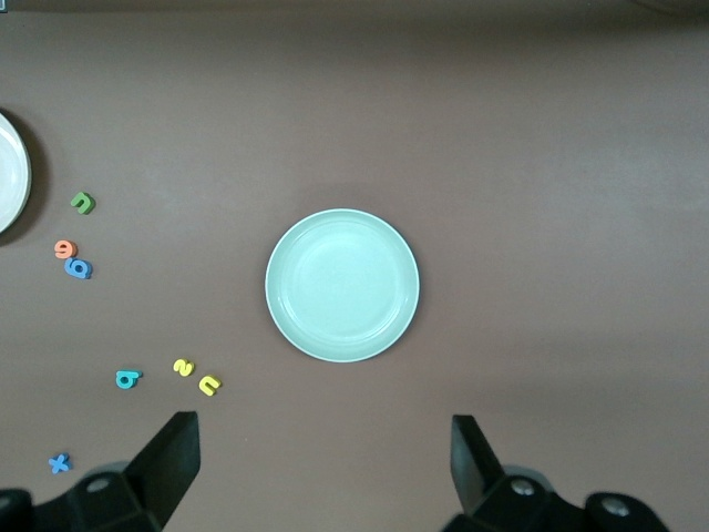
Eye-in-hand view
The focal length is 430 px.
Query: Width of the blue plate please.
(A) 0.049m
(B) 0.197m
(C) 0.099m
Result: B
